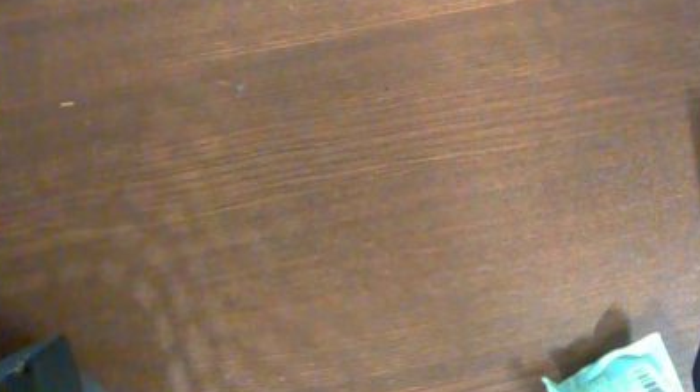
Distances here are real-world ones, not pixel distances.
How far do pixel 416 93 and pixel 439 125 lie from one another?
0.091 ft

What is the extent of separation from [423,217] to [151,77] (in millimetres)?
219

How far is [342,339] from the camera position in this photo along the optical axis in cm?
39.1

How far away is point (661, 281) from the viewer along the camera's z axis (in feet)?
1.229

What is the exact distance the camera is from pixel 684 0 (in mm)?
385

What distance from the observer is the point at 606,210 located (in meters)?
0.381

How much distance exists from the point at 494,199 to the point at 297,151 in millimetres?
139

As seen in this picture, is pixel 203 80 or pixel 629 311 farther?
pixel 203 80

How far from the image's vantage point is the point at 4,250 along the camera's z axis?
0.418 m

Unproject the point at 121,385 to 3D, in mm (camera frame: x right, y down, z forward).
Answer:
(-154, 128, 402)

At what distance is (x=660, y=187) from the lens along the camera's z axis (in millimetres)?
379

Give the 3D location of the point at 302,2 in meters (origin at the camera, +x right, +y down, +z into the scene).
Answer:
(-0.034, -0.140, 0.411)

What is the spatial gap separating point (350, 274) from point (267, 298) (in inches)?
2.33

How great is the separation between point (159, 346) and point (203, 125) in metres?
0.155

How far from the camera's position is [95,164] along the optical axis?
416 mm

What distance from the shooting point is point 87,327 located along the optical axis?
0.408 m

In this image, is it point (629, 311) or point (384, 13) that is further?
point (384, 13)

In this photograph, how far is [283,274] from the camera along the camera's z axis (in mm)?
398

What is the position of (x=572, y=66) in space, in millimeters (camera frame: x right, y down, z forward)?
(155, -90, 390)

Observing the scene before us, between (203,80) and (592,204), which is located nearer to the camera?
(592,204)

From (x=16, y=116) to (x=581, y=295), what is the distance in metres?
0.417
